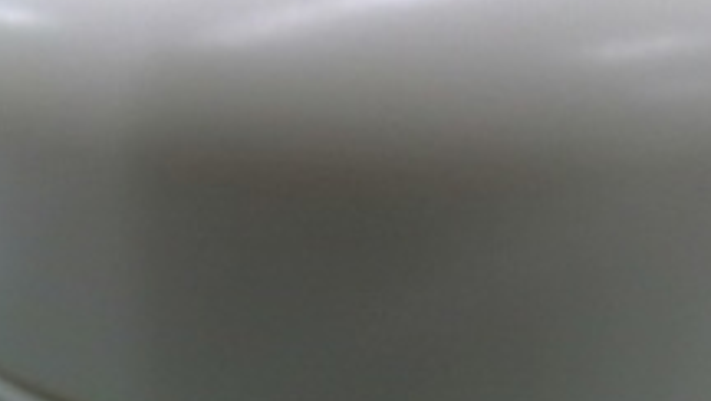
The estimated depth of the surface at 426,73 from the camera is 0.044 metres.
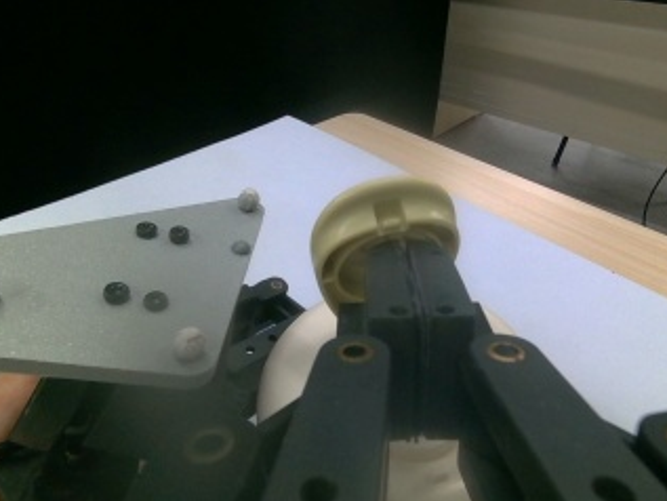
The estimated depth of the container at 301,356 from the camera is 0.115 metres.
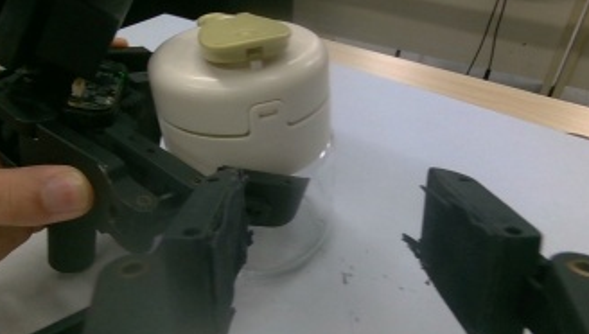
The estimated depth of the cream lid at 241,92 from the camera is 0.144 metres.
